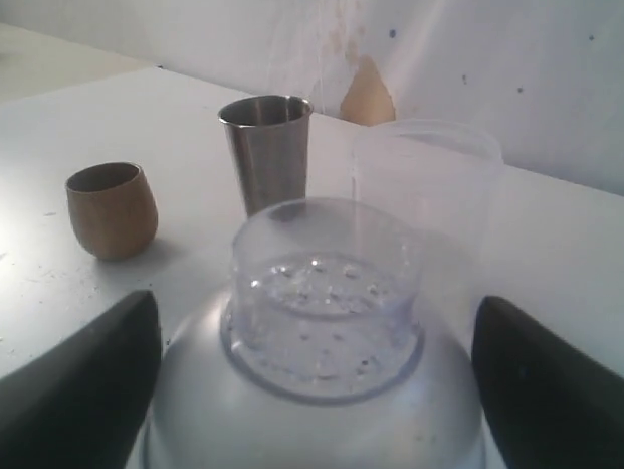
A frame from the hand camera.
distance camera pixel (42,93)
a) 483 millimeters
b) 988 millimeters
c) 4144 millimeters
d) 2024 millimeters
b)
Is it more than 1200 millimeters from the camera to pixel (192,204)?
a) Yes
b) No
b)
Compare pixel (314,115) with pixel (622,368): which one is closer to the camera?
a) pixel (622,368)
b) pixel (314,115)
a)
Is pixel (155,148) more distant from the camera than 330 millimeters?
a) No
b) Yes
b)
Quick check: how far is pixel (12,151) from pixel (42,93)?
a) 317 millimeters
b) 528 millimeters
a)
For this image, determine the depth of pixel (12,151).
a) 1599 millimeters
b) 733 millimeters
b)
